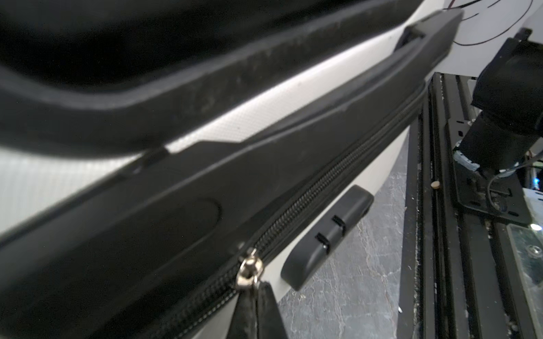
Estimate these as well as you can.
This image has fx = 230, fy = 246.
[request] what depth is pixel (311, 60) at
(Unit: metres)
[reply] Approximately 0.067 metres
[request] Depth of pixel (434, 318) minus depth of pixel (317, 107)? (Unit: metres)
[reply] Approximately 0.152 metres
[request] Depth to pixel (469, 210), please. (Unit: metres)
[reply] Approximately 0.297 metres
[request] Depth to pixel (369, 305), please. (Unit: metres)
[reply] Approximately 0.226 metres
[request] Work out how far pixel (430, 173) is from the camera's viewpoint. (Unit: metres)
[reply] Approximately 0.356 metres
